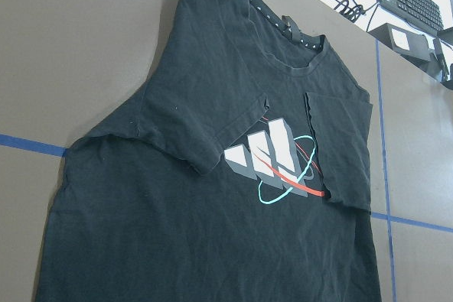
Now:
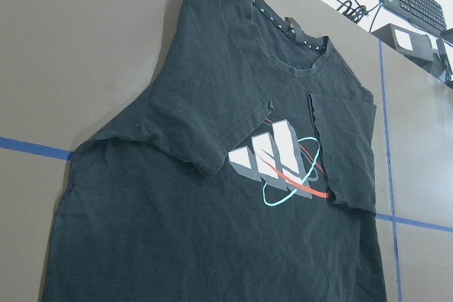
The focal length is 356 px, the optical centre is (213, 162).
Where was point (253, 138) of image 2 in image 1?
[249, 136]
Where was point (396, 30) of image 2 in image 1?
[393, 30]
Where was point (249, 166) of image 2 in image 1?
[244, 164]
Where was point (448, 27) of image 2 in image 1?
[444, 27]
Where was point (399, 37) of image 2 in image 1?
[395, 37]
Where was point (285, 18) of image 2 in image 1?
[281, 17]
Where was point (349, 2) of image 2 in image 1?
[346, 1]
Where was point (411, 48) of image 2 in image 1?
[408, 48]
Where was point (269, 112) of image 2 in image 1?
[265, 110]
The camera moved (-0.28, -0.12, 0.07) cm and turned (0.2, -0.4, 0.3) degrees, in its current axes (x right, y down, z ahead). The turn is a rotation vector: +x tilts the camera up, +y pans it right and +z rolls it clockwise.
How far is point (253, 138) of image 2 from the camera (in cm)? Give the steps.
Match in image 1: (249, 136)
Lens distortion: small
Without the rotation = (249, 136) rotated by (-0.2, 0.4, -0.3) degrees = (251, 137)
Shift in x = 251 - 253 = -2 px, too small to triangulate
Depth ≈ 51.1 cm
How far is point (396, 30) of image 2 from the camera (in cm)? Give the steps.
Match in image 1: (393, 30)
Lens distortion: small
Without the rotation = (393, 30) rotated by (-0.2, 0.4, -0.3) degrees = (395, 30)
Shift in x = 395 - 396 = -1 px, too small to triangulate
Depth ≈ 92.5 cm
